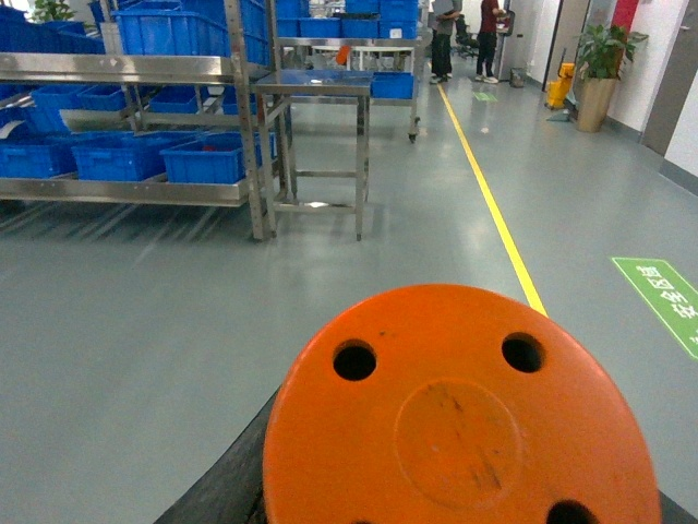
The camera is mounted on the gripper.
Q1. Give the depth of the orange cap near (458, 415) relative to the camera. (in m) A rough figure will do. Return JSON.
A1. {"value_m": 0.08}

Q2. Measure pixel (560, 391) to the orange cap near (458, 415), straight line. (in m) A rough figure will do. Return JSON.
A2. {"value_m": 0.02}

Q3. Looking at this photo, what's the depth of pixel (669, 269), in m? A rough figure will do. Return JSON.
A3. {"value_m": 2.18}

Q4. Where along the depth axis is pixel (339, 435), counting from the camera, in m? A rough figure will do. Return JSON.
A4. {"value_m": 0.08}

